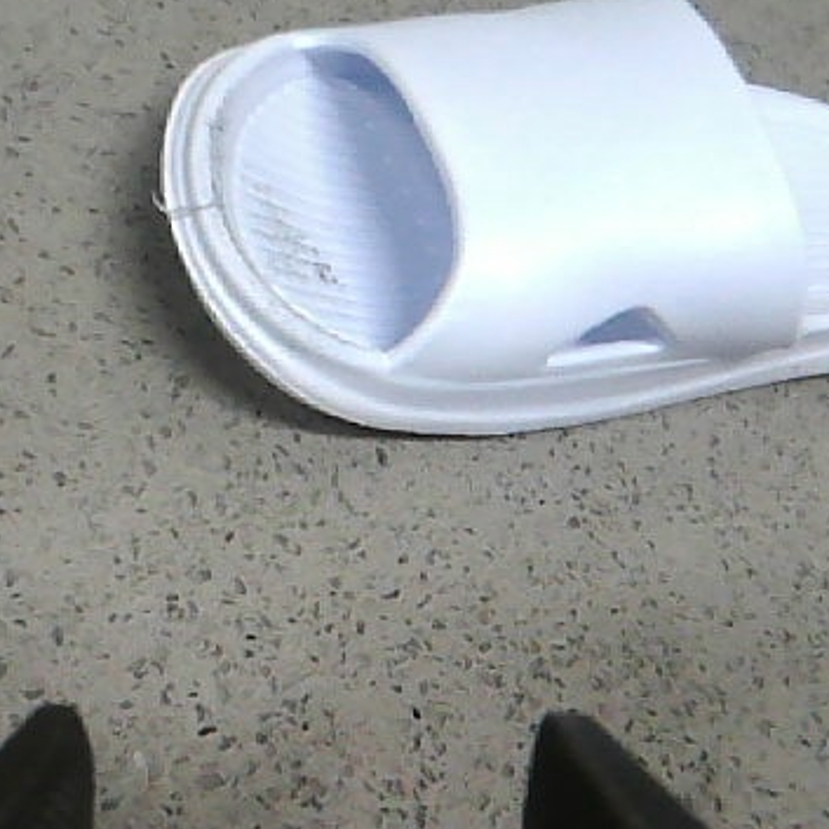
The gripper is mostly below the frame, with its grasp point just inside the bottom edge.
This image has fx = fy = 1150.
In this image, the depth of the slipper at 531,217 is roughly 21.5 cm.
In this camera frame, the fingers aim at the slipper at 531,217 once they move up.
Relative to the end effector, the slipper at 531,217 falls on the right.
